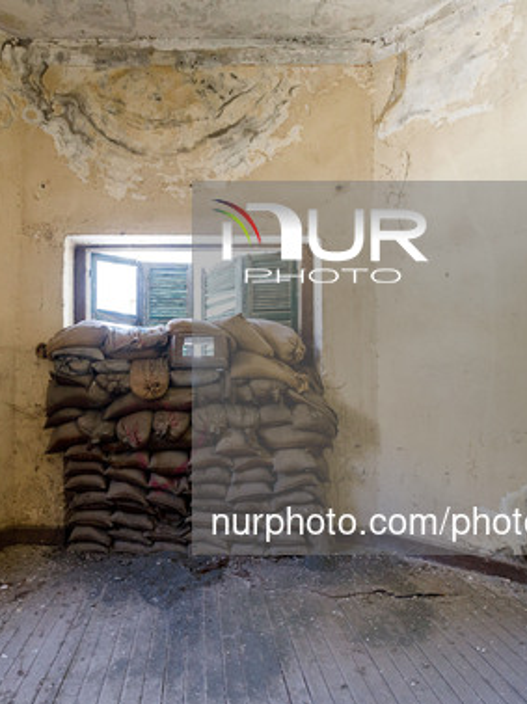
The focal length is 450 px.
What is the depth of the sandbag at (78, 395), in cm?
262.9
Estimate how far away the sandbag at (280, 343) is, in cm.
266.4
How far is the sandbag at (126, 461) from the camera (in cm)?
259.4
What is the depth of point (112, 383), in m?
2.61
